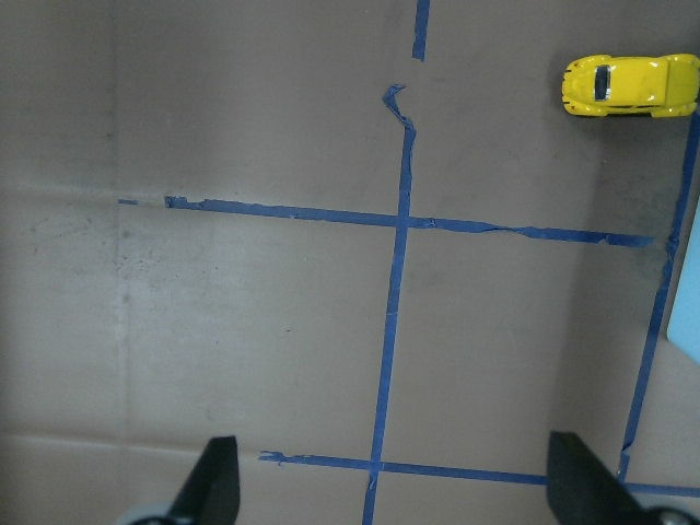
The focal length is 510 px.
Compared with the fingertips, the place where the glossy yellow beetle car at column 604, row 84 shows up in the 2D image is higher.
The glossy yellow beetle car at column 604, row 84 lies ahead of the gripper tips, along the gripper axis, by 0.248 m.
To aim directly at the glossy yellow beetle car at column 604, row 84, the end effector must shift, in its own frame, up.
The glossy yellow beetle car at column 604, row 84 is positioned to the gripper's right.
